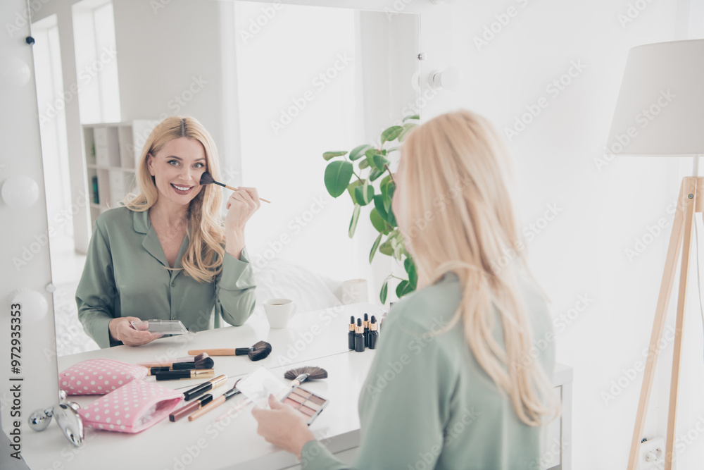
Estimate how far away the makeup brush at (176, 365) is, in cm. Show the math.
Edge pixels: (141, 365), (211, 358)
Real size parallel to the image plane ≈ 15.4 cm
Size in pixels = √((211 - 141)² + (365 - 358)²) = 70 px
Focal length ≈ 550 px
Distance = focal length · real size / size in pixels = 550 · 15.4 / 70 = 121.0 cm
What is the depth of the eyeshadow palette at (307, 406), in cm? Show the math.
Edge pixels: (291, 388), (320, 413)
Real size parallel to the image plane ≈ 7.3 cm
Size in pixels = √((320 - 291)² + (413 - 388)²) = 38 px
Distance = focal length · real size / size in pixels = 550 · 7.3 / 38 = 105.7 cm
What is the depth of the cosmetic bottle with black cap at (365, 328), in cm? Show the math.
Edge pixels: (366, 313), (366, 347)
Real size parallel to the image plane ≈ 8.7 cm
Size in pixels = 347 - 313 = 34 px
Distance = focal length · real size / size in pixels = 550 · 8.7 / 34 = 140.7 cm
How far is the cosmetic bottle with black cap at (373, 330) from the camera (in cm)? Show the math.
Edge pixels: (373, 315), (373, 349)
Real size parallel to the image plane ≈ 8.6 cm
Size in pixels = 349 - 315 = 34 px
Distance = focal length · real size / size in pixels = 550 · 8.6 / 34 = 139.1 cm
